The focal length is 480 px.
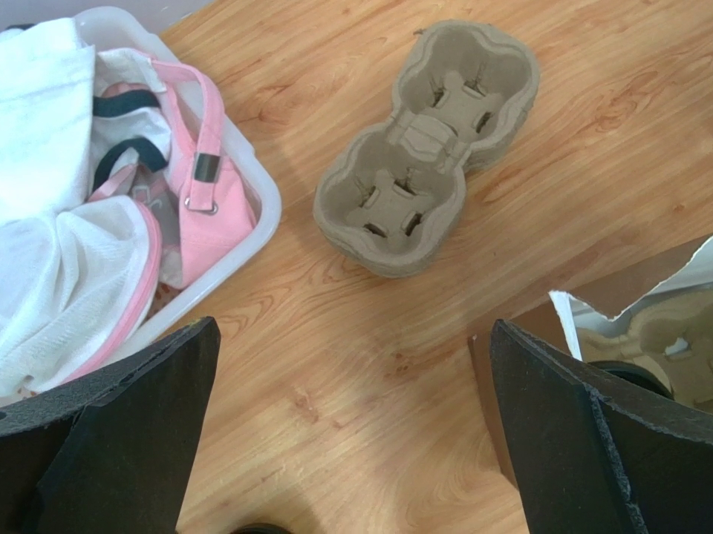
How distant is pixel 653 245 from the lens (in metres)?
0.414

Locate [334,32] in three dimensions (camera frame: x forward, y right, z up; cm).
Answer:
(49.4, -2.2, 24.1)

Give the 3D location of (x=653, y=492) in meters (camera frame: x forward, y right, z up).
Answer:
(0.067, 0.042, -0.032)

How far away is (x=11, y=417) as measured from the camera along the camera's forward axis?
7.5 cm

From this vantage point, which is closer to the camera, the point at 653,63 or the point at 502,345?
the point at 502,345

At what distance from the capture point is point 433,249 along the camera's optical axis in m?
0.359

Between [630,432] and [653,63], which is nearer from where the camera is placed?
[630,432]

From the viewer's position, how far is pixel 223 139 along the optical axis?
35.7 cm

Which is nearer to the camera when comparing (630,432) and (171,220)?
(630,432)

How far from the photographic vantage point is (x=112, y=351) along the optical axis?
32.7 centimetres

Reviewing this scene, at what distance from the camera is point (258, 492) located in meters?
0.402

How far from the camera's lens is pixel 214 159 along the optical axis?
13.59 inches

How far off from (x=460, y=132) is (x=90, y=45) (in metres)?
0.305

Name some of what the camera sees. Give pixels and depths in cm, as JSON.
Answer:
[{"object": "pulp carrier", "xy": [705, 356], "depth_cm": 37.7}, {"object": "white bin", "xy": [259, 204], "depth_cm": 35.9}]

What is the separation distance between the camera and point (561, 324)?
0.155m

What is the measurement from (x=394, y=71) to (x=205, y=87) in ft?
0.706

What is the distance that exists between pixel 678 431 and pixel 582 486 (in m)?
0.027

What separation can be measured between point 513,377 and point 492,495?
0.308 m
